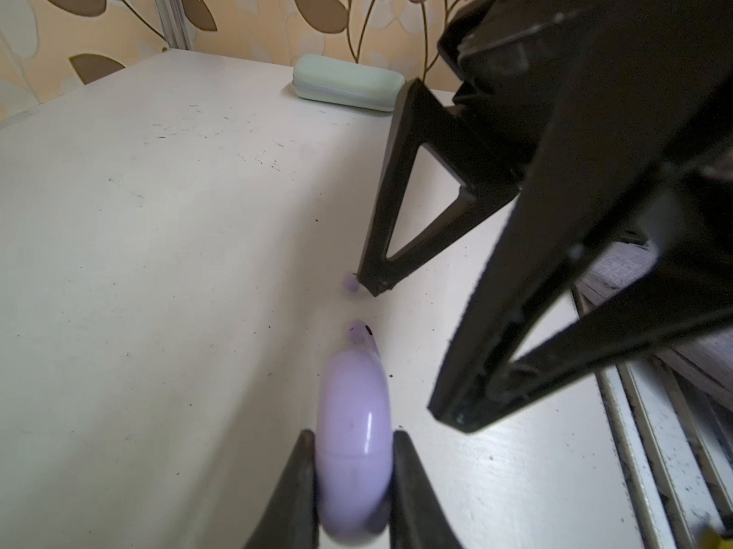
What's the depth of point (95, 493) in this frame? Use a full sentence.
Point (95, 493) sits 0.156 m from the camera.
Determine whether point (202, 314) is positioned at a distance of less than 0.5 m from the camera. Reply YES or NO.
YES
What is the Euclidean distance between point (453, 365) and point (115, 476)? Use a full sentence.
Point (453, 365) and point (115, 476) are 0.199 m apart.
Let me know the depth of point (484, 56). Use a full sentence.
The z-distance from the camera to point (484, 56) is 0.085 m.
